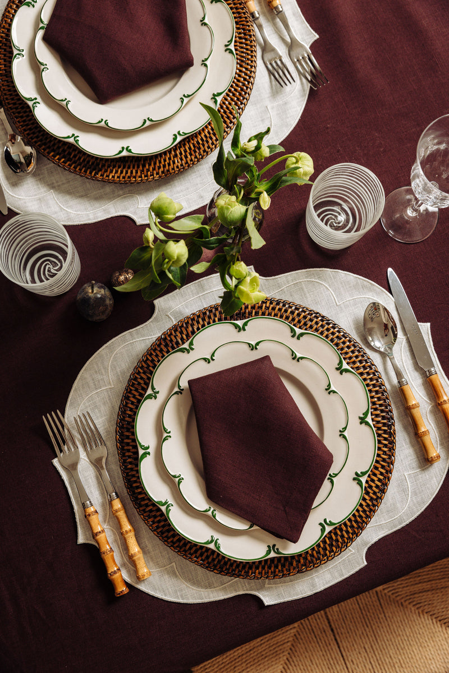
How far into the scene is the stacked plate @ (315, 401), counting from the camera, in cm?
65.0 cm

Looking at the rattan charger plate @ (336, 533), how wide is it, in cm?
32.0 cm

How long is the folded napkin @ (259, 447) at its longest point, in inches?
7.9 in

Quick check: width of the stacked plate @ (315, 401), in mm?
270 mm

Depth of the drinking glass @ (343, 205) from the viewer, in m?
0.727 m

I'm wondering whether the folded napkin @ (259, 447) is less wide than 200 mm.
yes

